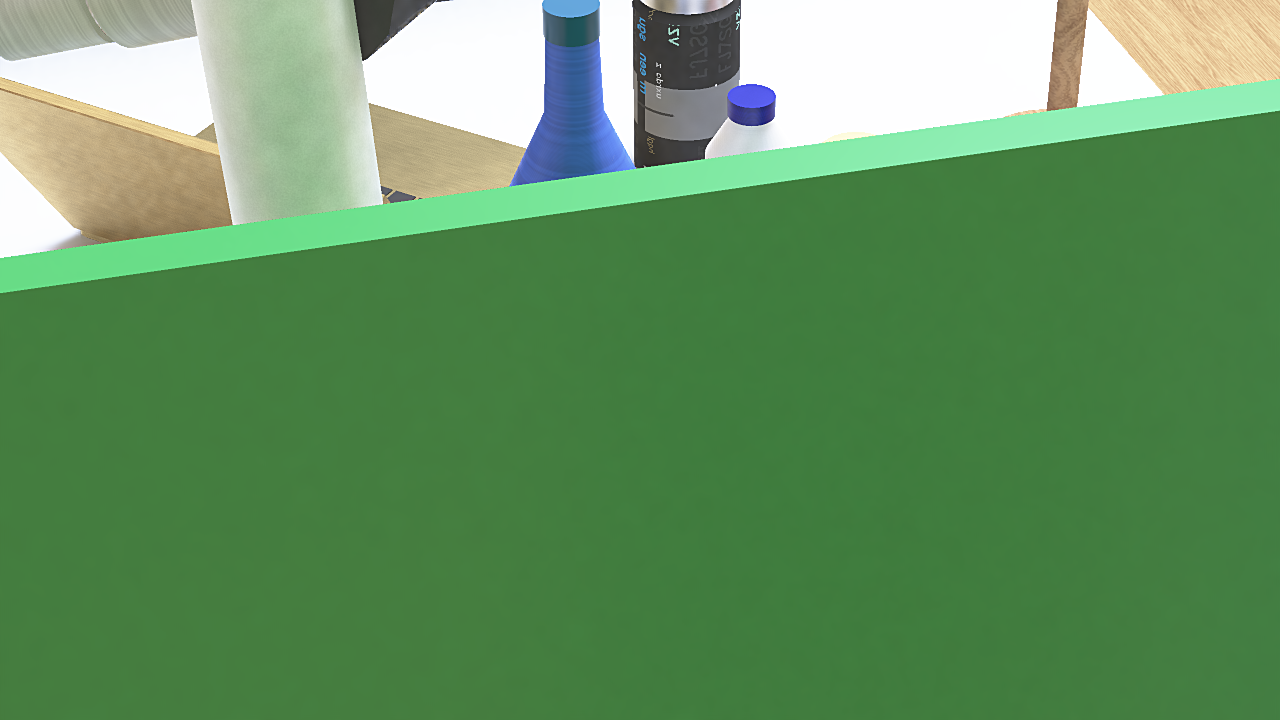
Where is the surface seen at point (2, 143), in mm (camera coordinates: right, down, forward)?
(-399, -135, 1536)

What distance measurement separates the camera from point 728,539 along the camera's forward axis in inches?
34.41

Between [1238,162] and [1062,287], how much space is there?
2.85 inches

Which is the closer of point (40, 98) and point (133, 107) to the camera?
point (40, 98)

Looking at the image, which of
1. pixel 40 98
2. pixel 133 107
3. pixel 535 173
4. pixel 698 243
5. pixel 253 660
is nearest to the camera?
pixel 698 243

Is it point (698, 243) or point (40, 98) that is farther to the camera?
point (40, 98)

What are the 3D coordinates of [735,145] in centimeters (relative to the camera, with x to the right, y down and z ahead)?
(5.9, -13.3, 152.3)

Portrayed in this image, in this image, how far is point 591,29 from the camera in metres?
1.26

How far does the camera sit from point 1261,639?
0.97 m

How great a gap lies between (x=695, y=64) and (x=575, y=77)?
36.1 cm

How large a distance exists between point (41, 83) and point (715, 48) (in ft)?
1.74

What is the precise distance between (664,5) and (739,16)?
2.26 inches

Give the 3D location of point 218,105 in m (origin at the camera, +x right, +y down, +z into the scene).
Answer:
(-0.190, -0.115, 1.109)

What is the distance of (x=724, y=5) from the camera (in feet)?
5.30

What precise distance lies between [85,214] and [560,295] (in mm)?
875

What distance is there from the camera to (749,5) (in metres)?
1.91

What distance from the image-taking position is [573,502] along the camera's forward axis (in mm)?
846

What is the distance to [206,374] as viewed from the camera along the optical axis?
0.78 metres

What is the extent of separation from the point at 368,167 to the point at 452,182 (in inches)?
21.19

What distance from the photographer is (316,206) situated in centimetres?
112.4

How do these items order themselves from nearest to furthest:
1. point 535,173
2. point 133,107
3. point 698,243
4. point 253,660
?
point 698,243, point 253,660, point 535,173, point 133,107

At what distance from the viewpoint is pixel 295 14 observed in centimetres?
107.2

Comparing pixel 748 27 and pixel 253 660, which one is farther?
pixel 748 27
